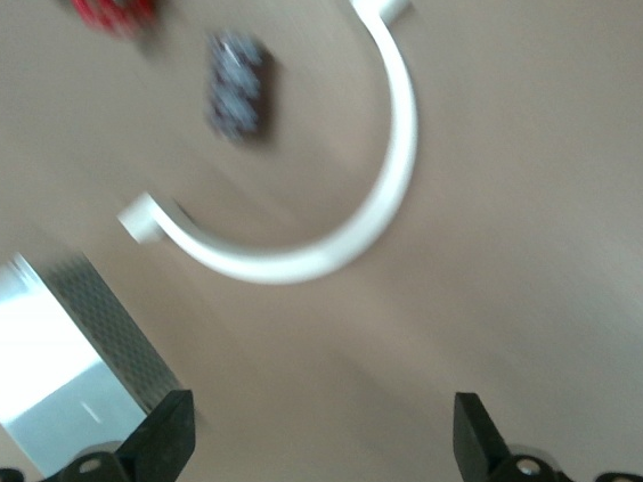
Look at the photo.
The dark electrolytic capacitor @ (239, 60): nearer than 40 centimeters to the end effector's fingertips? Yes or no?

yes

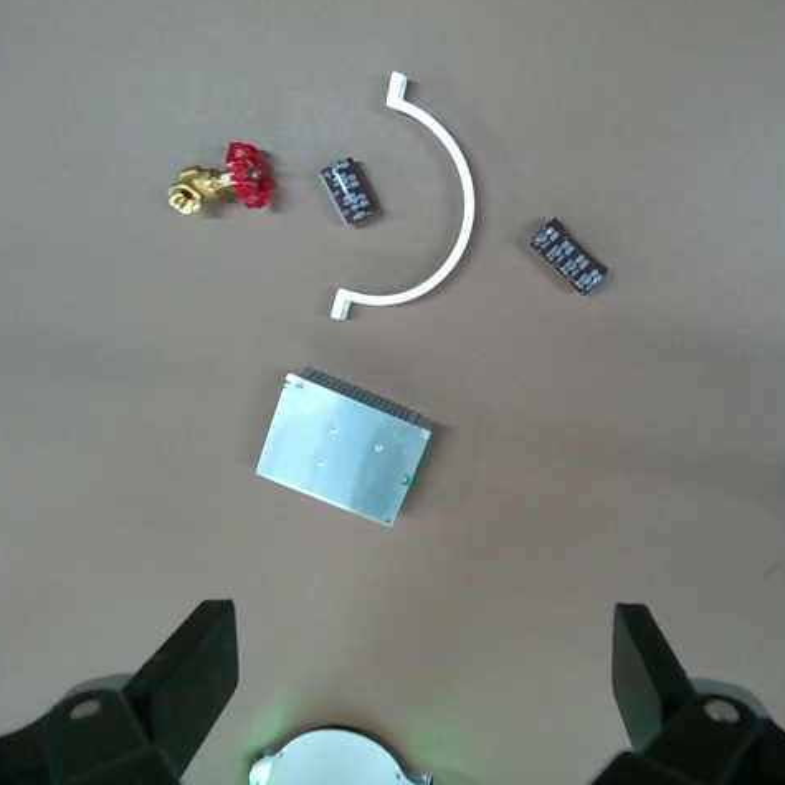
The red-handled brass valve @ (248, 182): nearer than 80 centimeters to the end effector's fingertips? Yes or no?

yes

